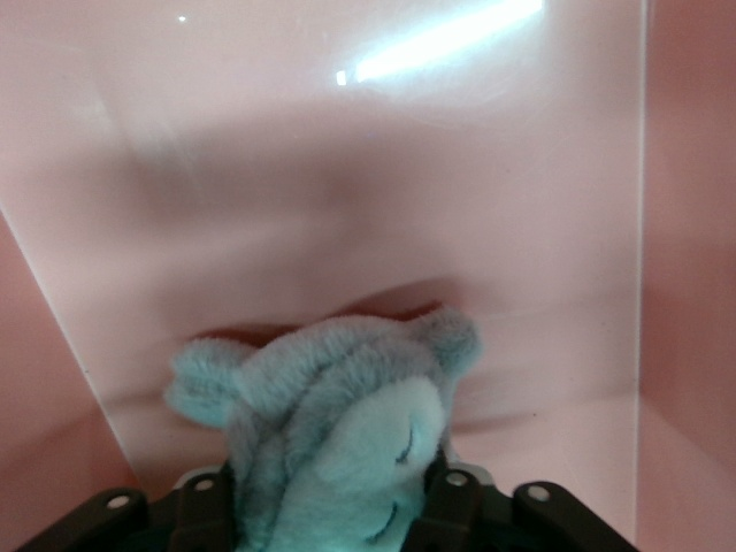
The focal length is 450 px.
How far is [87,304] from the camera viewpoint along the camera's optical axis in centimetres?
16.8

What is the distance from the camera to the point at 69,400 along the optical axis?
0.17 meters

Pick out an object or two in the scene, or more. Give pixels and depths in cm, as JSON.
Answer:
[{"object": "pink bin wall", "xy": [346, 173], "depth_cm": 14.5}, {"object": "plush toy", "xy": [346, 437], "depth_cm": 11.6}]

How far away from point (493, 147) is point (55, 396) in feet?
0.60

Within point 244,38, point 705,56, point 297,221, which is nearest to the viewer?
point 705,56

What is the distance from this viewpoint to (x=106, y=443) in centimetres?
18.8

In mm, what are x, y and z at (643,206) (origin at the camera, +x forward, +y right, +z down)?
(144, 89, -23)

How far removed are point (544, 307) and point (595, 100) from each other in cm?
7.0

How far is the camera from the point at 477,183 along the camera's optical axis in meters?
0.14

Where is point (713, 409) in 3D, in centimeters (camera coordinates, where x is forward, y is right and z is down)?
(13.2, 10.3, 4.0)

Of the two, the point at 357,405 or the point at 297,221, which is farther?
the point at 297,221

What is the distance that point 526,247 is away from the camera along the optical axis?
0.498ft

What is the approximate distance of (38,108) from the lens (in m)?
0.14

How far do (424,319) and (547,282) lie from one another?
0.150 ft

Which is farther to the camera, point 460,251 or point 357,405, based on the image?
point 460,251

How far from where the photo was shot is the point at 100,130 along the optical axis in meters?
0.14

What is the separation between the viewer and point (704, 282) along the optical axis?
4.91 inches

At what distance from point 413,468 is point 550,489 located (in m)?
0.03
